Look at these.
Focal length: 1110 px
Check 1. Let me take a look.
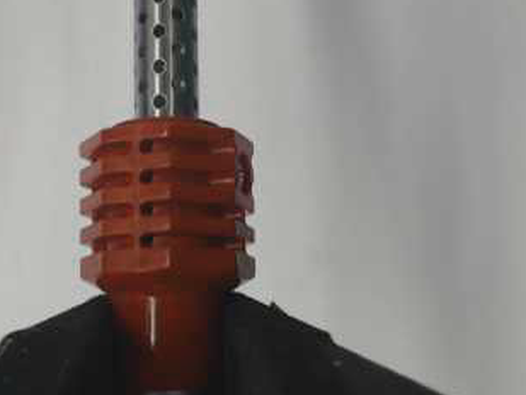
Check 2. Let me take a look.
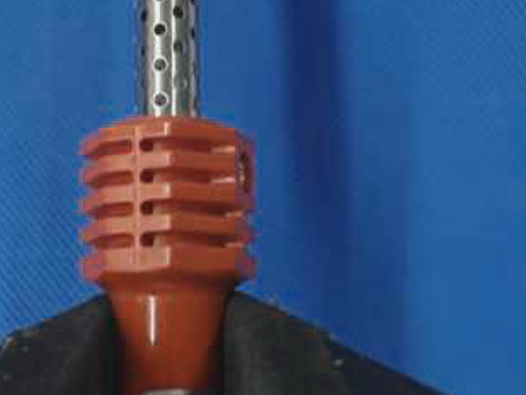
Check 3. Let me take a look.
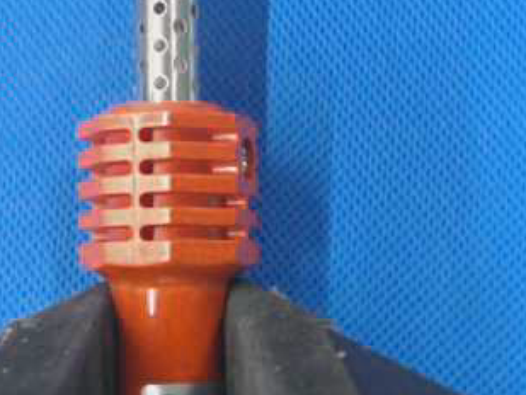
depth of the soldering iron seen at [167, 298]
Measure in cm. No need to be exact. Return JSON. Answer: {"result_cm": 15}
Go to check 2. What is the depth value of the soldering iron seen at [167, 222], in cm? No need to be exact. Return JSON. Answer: {"result_cm": 15}
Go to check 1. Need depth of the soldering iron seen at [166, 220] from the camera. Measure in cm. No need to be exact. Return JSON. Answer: {"result_cm": 15}
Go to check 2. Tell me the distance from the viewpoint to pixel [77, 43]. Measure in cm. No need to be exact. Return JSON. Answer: {"result_cm": 21}
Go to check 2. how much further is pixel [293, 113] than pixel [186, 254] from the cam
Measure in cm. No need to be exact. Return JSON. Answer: {"result_cm": 6}
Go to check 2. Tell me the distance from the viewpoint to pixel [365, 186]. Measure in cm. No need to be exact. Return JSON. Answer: {"result_cm": 21}
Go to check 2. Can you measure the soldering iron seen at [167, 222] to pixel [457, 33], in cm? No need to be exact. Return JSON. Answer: {"result_cm": 9}
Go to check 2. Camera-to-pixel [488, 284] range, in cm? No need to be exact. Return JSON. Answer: {"result_cm": 21}
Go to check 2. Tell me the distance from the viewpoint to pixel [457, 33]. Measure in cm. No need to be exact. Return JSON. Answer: {"result_cm": 22}
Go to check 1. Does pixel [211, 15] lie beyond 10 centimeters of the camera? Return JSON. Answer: {"result": true}
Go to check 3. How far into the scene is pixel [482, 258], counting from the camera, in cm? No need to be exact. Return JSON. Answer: {"result_cm": 16}
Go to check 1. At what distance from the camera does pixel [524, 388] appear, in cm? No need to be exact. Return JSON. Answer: {"result_cm": 27}
